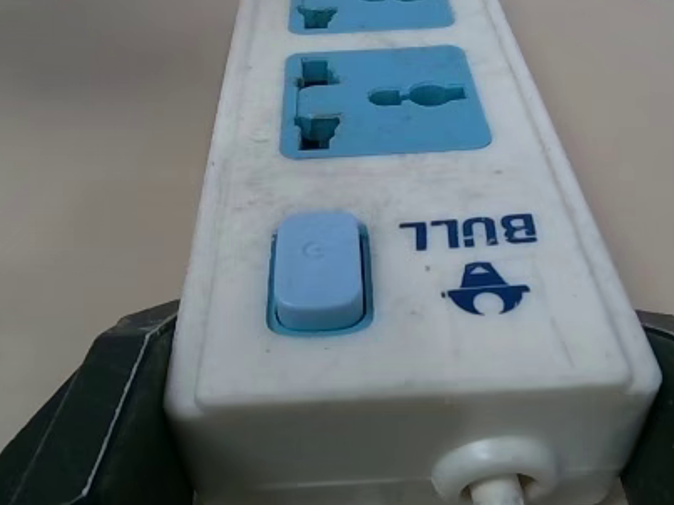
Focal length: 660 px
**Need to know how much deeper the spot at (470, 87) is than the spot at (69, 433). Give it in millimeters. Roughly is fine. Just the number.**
49

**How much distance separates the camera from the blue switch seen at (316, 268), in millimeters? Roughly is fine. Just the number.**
78

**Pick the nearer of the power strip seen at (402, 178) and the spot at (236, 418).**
spot at (236, 418)

